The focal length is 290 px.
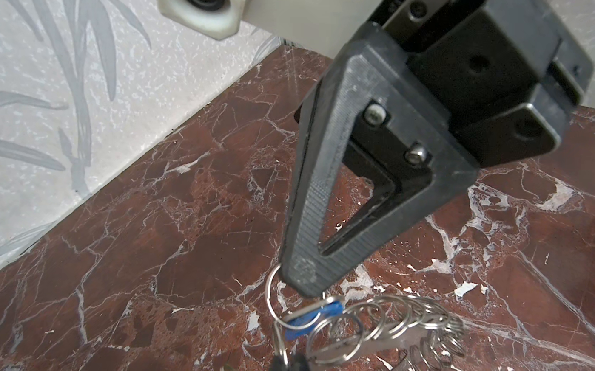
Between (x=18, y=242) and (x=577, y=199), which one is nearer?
(x=577, y=199)

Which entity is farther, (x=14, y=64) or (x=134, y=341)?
(x=14, y=64)

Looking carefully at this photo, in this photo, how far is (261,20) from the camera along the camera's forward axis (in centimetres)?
12.7

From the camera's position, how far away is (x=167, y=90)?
0.593 meters

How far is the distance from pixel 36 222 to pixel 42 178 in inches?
2.79

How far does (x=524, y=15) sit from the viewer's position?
85mm

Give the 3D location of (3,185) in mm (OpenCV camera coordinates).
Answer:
(-438, 1, 417)

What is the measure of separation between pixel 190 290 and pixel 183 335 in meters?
0.051

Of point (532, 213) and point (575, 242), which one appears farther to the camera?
point (532, 213)

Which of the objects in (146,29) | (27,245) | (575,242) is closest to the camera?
(575,242)

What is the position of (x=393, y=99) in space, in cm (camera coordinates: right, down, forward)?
(3.3, -2.8, 10.3)

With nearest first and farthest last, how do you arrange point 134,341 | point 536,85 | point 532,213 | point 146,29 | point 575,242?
point 536,85 → point 134,341 → point 575,242 → point 532,213 → point 146,29

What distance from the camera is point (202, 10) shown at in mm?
114

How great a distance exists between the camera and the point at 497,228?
1.207 feet

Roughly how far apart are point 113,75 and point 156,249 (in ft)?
1.001

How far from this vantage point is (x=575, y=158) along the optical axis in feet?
1.402

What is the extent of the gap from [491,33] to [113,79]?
0.577 meters

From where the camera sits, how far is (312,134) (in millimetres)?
112

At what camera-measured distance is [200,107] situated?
2.100ft

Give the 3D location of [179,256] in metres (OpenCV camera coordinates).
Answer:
(-0.165, 0.094, 0.389)

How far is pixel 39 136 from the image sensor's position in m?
0.438

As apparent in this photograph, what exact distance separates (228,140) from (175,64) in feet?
0.642

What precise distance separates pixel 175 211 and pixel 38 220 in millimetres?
240
